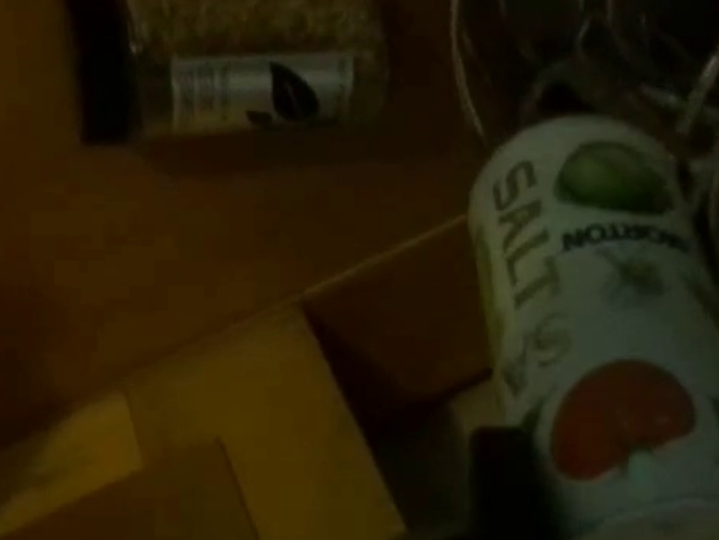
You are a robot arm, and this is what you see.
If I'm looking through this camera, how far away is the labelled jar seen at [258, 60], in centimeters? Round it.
33 cm

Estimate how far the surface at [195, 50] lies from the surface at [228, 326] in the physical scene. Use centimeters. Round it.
14 cm

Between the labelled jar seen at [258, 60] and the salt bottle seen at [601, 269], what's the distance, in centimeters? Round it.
18 cm

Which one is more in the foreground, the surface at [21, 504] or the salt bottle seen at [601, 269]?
The salt bottle seen at [601, 269]

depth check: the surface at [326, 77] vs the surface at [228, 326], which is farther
The surface at [228, 326]

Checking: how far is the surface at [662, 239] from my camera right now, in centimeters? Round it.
18 cm

